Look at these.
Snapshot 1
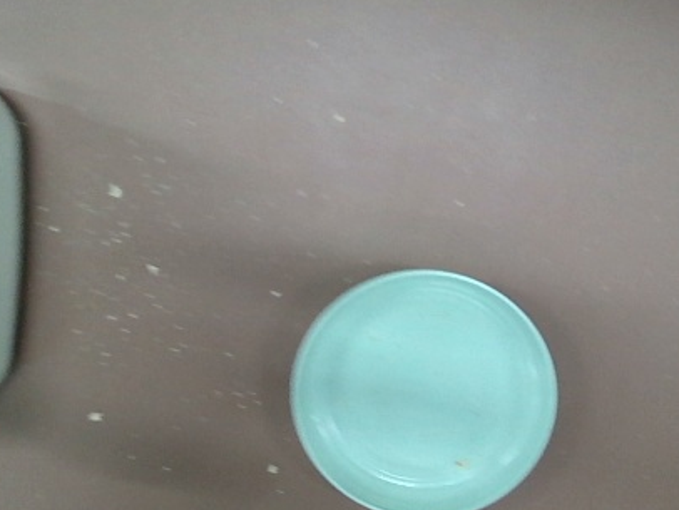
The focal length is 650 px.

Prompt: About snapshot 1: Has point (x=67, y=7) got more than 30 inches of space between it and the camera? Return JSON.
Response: {"estimate": false}

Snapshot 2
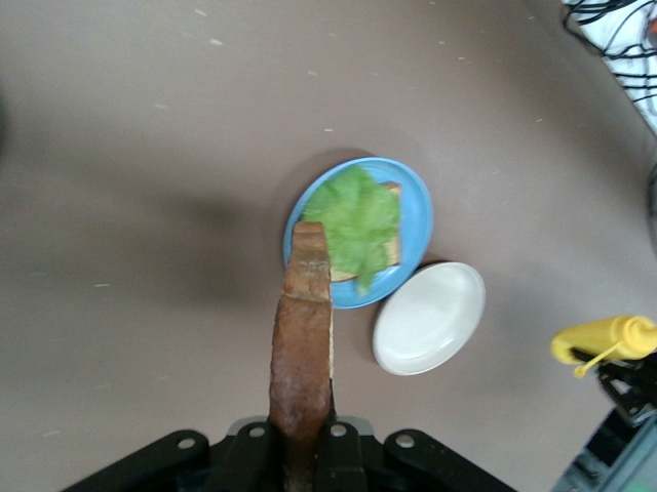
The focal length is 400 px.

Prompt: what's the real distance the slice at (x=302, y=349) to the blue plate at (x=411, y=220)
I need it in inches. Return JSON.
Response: {"estimate_in": 17}

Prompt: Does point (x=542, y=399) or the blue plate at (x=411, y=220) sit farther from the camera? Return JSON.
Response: {"estimate": "point (x=542, y=399)"}

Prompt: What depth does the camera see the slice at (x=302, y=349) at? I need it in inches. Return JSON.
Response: {"estimate_in": 5}

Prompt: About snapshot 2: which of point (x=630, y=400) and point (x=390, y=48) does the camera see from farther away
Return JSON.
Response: {"estimate": "point (x=630, y=400)"}

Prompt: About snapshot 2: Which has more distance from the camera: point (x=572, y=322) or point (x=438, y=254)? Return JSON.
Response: {"estimate": "point (x=572, y=322)"}

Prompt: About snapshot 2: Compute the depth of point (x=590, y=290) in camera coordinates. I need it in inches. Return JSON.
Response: {"estimate_in": 32}

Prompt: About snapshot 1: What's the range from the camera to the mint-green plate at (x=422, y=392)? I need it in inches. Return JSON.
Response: {"estimate_in": 20}

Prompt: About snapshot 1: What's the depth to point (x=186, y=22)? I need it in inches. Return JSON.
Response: {"estimate_in": 19}

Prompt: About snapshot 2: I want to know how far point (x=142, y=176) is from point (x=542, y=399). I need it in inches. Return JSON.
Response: {"estimate_in": 38}

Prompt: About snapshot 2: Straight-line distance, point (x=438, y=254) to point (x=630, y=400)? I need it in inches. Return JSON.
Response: {"estimate_in": 12}

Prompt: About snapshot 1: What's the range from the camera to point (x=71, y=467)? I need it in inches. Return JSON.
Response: {"estimate_in": 21}

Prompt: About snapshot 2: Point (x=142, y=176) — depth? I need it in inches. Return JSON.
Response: {"estimate_in": 15}

